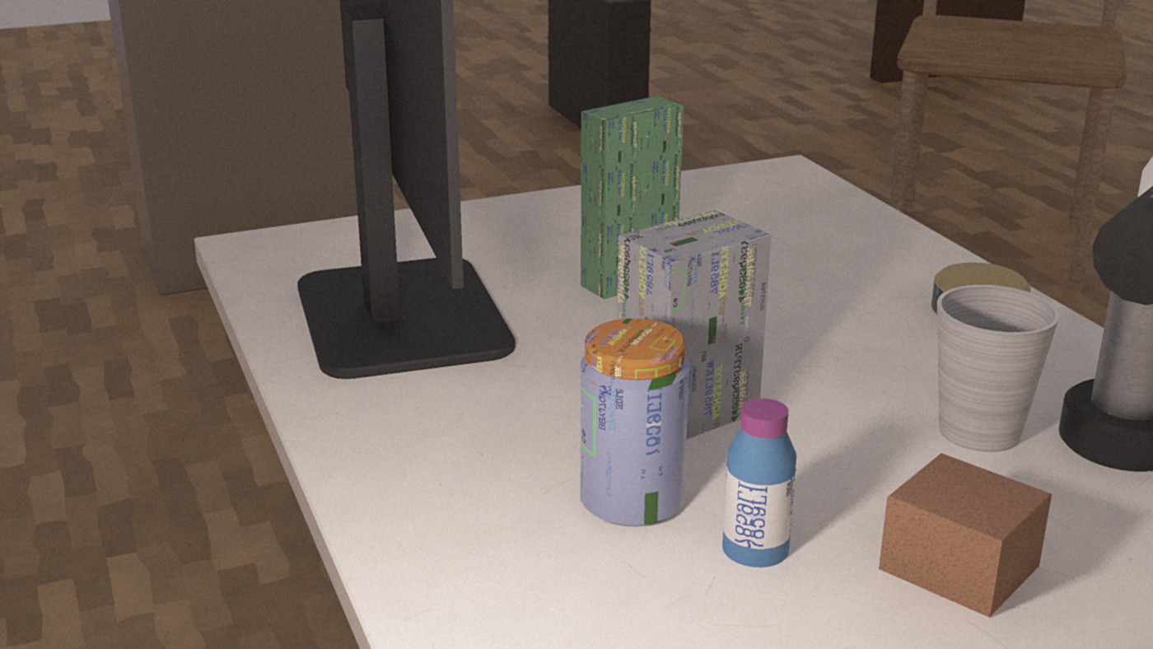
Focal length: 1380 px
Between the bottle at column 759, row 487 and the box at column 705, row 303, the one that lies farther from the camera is the box.
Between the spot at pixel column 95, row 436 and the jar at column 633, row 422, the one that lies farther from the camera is the spot at pixel column 95, row 436.
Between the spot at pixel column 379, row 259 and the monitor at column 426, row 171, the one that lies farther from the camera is the spot at pixel column 379, row 259.
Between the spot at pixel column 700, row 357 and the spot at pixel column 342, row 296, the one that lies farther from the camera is the spot at pixel column 342, row 296.
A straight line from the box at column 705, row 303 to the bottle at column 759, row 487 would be 7.2 inches long.
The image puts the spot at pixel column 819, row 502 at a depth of 38.7 inches.
